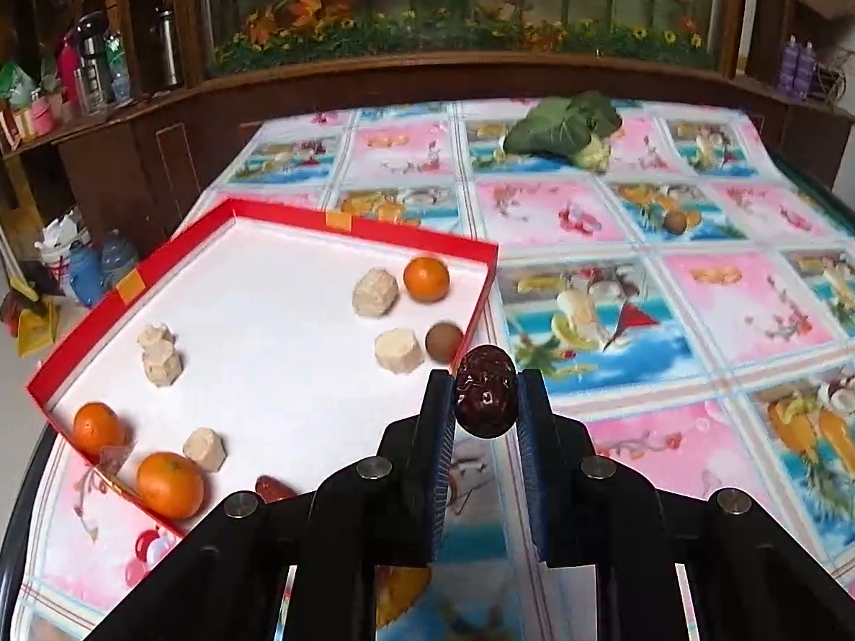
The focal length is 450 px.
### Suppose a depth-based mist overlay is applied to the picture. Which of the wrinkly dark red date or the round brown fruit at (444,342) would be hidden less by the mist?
The wrinkly dark red date

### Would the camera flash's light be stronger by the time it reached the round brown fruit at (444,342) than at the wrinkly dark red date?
No

